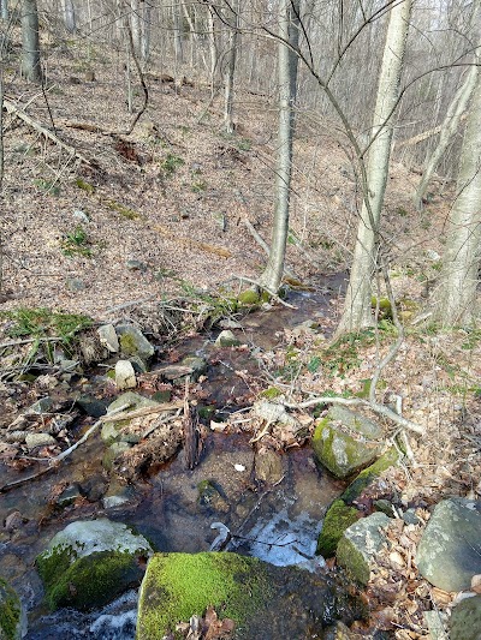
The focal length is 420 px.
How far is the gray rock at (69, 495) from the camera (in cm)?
474.4
